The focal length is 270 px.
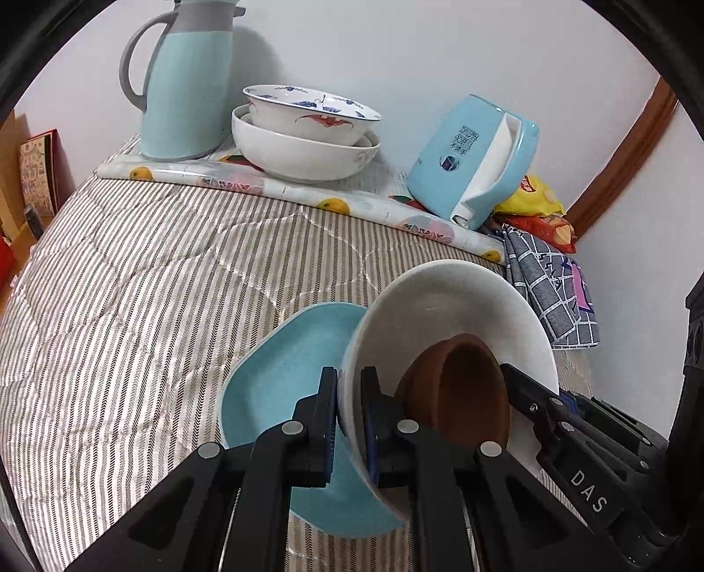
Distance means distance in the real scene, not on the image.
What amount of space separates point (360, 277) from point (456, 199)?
19.7 cm

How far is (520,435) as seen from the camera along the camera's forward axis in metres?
0.116

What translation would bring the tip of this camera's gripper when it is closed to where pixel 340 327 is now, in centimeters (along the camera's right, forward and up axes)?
(-0.5, 7.2, 1.9)

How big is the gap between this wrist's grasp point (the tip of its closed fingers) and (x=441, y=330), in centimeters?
5.7

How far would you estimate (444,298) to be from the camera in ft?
0.446

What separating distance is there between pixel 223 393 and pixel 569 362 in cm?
49.5

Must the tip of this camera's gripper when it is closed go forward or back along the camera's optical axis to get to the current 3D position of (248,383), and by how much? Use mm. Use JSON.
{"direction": "forward", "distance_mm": 31}

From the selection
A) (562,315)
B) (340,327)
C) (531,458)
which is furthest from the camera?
(562,315)

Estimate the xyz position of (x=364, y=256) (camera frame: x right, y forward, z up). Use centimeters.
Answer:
(1.8, 28.8, 5.4)

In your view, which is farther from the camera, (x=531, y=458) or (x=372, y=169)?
(x=372, y=169)

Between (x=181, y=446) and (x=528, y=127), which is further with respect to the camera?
(x=528, y=127)

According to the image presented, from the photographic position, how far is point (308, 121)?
225 millimetres

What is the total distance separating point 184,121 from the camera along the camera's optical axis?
230 mm

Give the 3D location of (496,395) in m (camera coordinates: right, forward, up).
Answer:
(0.077, 0.119, -0.046)

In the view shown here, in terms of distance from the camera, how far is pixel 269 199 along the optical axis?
0.285 m

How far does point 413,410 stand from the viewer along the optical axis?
3.67 inches

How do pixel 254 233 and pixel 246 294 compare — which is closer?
pixel 246 294

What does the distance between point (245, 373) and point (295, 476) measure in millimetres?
105

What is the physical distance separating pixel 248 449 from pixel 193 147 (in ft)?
1.190

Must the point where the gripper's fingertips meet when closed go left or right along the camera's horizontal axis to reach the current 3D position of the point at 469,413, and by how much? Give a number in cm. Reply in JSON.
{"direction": "right", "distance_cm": 6.2}

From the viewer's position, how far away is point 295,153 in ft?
0.786

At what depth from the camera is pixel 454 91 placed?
12.65 inches

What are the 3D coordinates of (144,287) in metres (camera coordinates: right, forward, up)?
(-0.173, 0.184, 0.016)

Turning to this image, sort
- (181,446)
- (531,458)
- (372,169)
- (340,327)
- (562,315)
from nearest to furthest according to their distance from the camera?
(531,458), (181,446), (340,327), (562,315), (372,169)

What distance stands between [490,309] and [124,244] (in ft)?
1.020

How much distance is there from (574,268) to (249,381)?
57.4cm

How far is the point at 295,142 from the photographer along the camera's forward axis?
0.226 m
